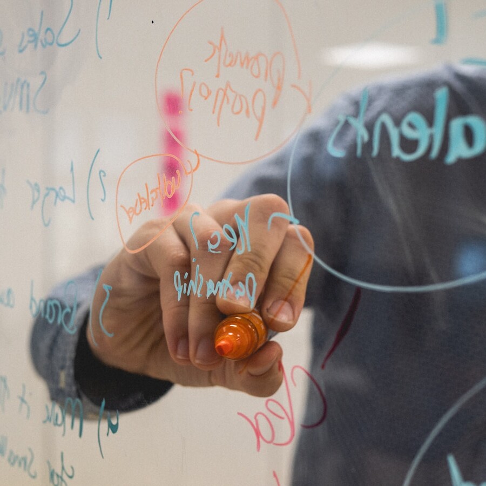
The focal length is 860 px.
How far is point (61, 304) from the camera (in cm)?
43.9
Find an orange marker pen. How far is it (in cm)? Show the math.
Position in the image: (241, 335)
Opposite edges: (214, 348), (264, 323)
Apparent size = √((264 − 214)² + (348 − 323)²) = 56 px
Real size ≈ 2.1 cm
Distance from the camera = focal length × real size / apparent size = 860 × 2.1 / 56 = 32.2 cm
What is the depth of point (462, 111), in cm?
27.8
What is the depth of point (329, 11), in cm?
30.7
